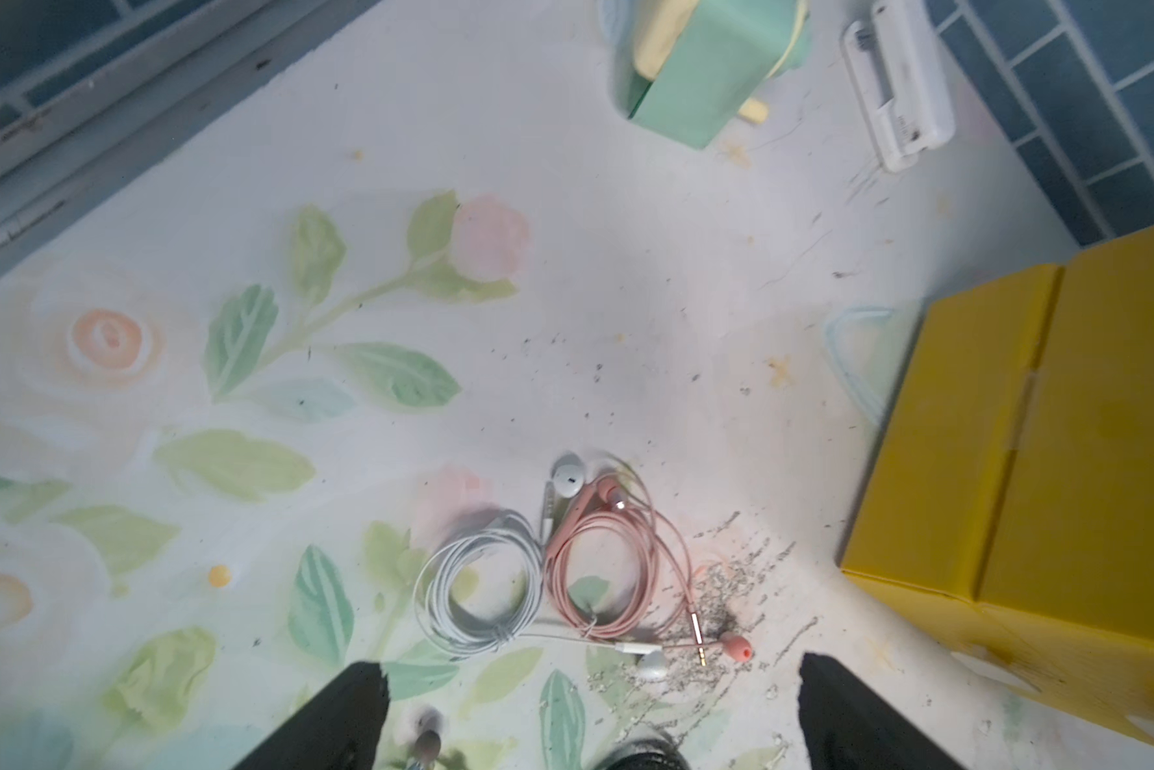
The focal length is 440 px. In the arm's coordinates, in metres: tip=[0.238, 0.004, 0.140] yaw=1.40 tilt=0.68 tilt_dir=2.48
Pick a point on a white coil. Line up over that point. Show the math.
White coil: at (479, 587)
Where the gripper would land: (497, 559)
Offset right in the image ≈ -0.008 m
Offset up in the image ≈ -0.012 m
Image right, in the arm's axes = (cos(yaw), sin(yaw)) = (cos(1.40), sin(1.40)) = (0.170, 0.985)
Image up, in the arm's axes = (-sin(yaw), cos(yaw)) = (-0.985, 0.170)
Move = offset right × image right + offset up × image up = -0.008 × (0.170, 0.985) + (-0.012) × (-0.985, 0.170) = (0.010, -0.010) m
Goal = tip + move = (0.238, 0.004) + (0.010, -0.010) = (0.248, -0.006) m
Distance to move = √(0.010² + (-0.010)²) = 0.014 m
Lined up before the move (within 0.02 m)? 0.014 < 0.02, so yes
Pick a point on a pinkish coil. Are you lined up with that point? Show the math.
Pinkish coil: at (608, 574)
Where the gripper would land: (497, 559)
Offset right in the image ≈ 0.058 m
Offset up in the image ≈ -0.011 m
Image right, in the arm's axes = (cos(yaw), sin(yaw)) = (cos(1.40), sin(1.40)) = (0.170, 0.985)
Image up, in the arm's axes = (-sin(yaw), cos(yaw)) = (-0.985, 0.170)
Move = offset right × image right + offset up × image up = 0.058 × (0.170, 0.985) + (-0.011) × (-0.985, 0.170) = (0.021, 0.055) m
Goal = tip + move = (0.238, 0.004) + (0.021, 0.055) = (0.259, 0.059) m
Distance to move = √(0.021² + 0.055²) = 0.059 m
Lined up (within 0.02 m)? 0.059 ≥ 0.02, so no
